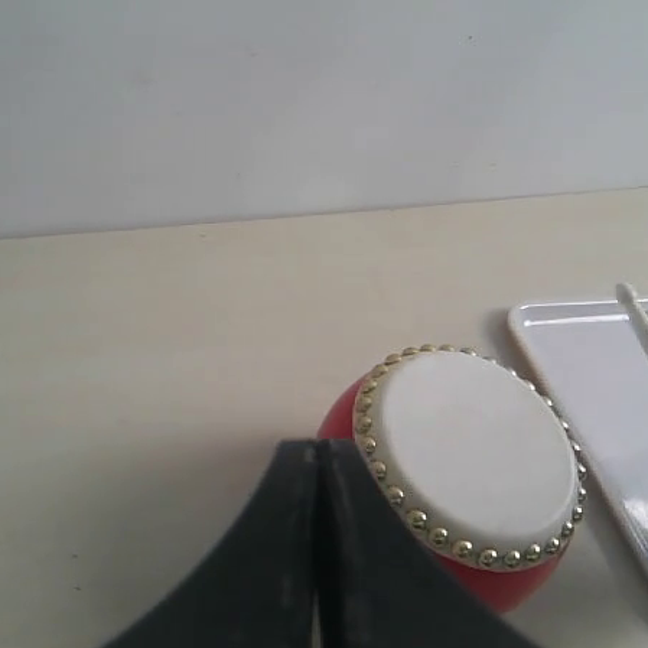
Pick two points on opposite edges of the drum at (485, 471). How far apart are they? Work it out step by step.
Actual size ≈ 12.3 cm
Edge pixels: (383, 363), (563, 552)
Size in the image = √((563 − 383)² + (552 − 363)²) = 261 px
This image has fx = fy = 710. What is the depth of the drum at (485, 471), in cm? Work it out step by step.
Depth = focal length × actual size / size in the image = 710 × 12.3 / 261 = 33.5 cm
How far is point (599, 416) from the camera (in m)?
0.541
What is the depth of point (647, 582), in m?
0.456
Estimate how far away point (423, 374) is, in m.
0.373
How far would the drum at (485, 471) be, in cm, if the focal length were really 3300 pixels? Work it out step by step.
Depth = focal length × actual size / size in the image = 3300 × 12.3 / 261 = 155.5 cm
